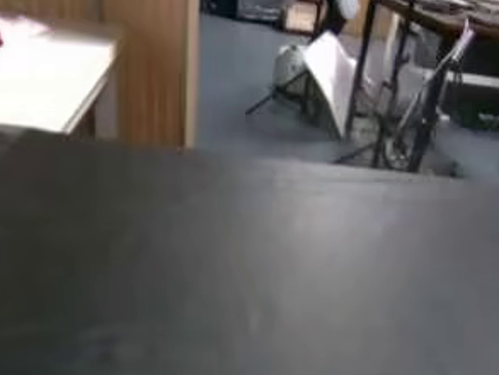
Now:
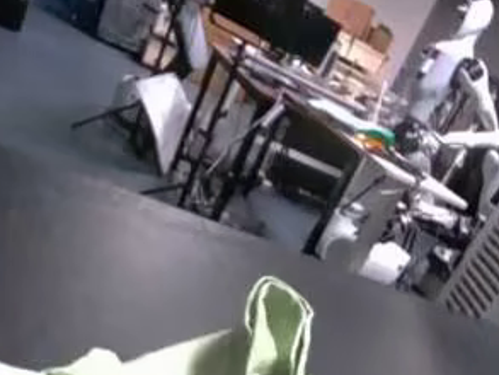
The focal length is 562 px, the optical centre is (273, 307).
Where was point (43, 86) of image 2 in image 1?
[210, 82]
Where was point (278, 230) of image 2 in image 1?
[473, 166]
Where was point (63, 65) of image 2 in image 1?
[220, 56]
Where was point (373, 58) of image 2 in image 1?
out of view
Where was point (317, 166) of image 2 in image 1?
out of view
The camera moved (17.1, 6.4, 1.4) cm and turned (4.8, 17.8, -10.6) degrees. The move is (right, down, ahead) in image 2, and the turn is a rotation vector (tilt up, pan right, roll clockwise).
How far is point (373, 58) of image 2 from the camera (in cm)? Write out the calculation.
In image 1: out of view, so can't triangulate
Depth by eye ≈ 664.7 cm
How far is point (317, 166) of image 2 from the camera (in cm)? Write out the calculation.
In image 1: out of view, so can't triangulate
Depth by eye ≈ 402.2 cm
